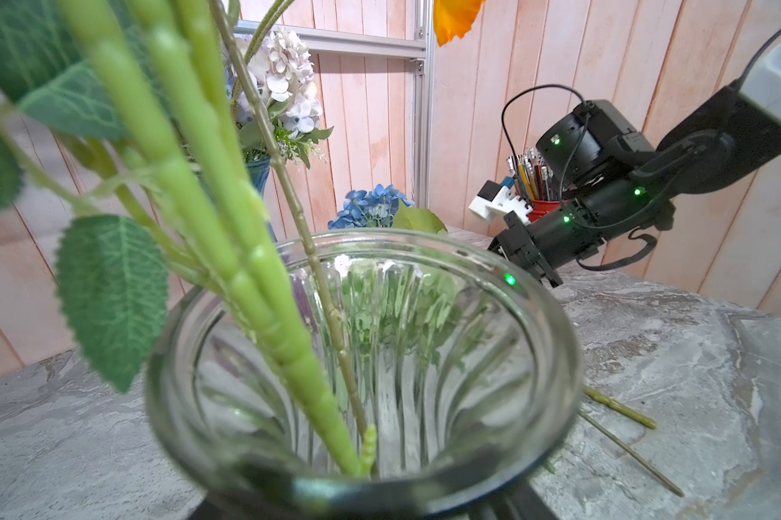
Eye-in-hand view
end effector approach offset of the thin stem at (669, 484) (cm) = 6.5
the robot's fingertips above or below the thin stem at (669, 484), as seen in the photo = above
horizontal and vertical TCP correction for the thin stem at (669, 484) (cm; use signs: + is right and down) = [22.9, 15.1]
